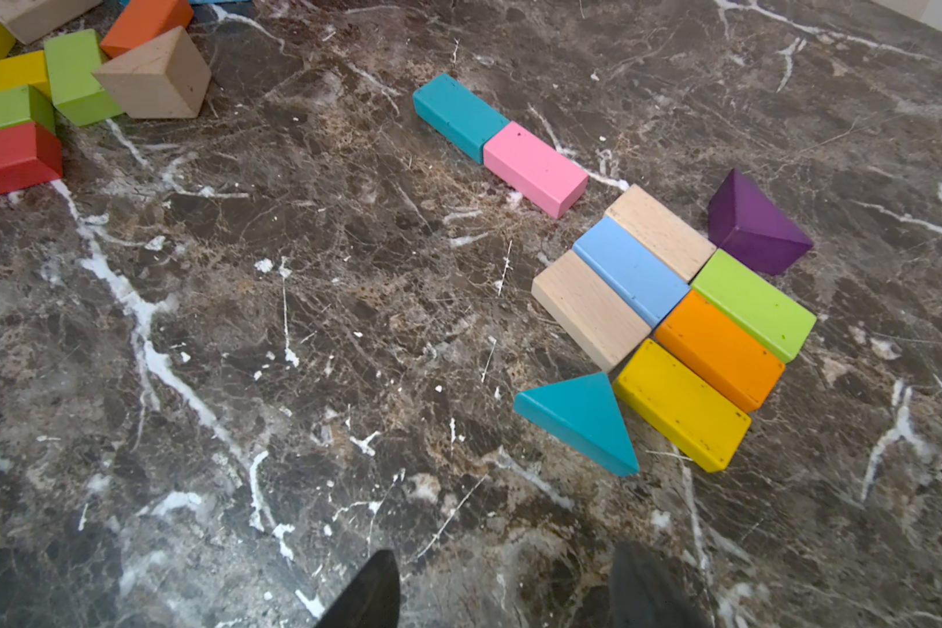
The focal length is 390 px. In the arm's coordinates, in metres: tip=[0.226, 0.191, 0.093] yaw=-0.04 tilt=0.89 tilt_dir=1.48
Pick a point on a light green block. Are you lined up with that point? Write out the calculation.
Light green block: at (770, 316)
Spot straight below the gripper: (499, 551)
Gap right in the image ≈ 0.138 m
Gap up in the image ≈ 0.104 m
Image right, in the arm's axes = (cos(yaw), sin(yaw)) = (cos(-0.04), sin(-0.04)) = (0.999, -0.040)
Image up, in the arm's axes = (-sin(yaw), cos(yaw)) = (0.040, 0.999)
Move = gap right × image right + gap up × image up = 0.138 × (0.999, -0.040) + 0.104 × (0.040, 0.999) = (0.142, 0.098) m
New position = tip + move = (0.226, 0.191) + (0.142, 0.098) = (0.368, 0.289) m
Distance to move = √(0.142² + 0.098²) = 0.173 m
Lined up (within 0.02 m)? 0.173 ≥ 0.02, so no
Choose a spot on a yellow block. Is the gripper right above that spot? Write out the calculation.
Yellow block: at (658, 386)
Spot straight below the gripper: (499, 551)
Gap right in the image ≈ 0.074 m
Gap up in the image ≈ 0.067 m
Image right, in the arm's axes = (cos(yaw), sin(yaw)) = (cos(-0.04), sin(-0.04)) = (0.999, -0.040)
Image up, in the arm's axes = (-sin(yaw), cos(yaw)) = (0.040, 0.999)
Move = gap right × image right + gap up × image up = 0.074 × (0.999, -0.040) + 0.067 × (0.040, 0.999) = (0.077, 0.064) m
New position = tip + move = (0.226, 0.191) + (0.077, 0.064) = (0.303, 0.255) m
Distance to move = √(0.077² + 0.064²) = 0.100 m
Lined up (within 0.02 m)? 0.100 ≥ 0.02, so no
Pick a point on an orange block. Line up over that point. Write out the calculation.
Orange block: at (700, 335)
Spot straight below the gripper: (499, 551)
Gap right in the image ≈ 0.099 m
Gap up in the image ≈ 0.093 m
Image right, in the arm's axes = (cos(yaw), sin(yaw)) = (cos(-0.04), sin(-0.04)) = (0.999, -0.040)
Image up, in the arm's axes = (-sin(yaw), cos(yaw)) = (0.040, 0.999)
Move = gap right × image right + gap up × image up = 0.099 × (0.999, -0.040) + 0.093 × (0.040, 0.999) = (0.103, 0.089) m
New position = tip + move = (0.226, 0.191) + (0.103, 0.089) = (0.329, 0.280) m
Distance to move = √(0.103² + 0.089²) = 0.136 m
Lined up before the move (within 0.02 m)? 0.136 ≥ 0.02, so no
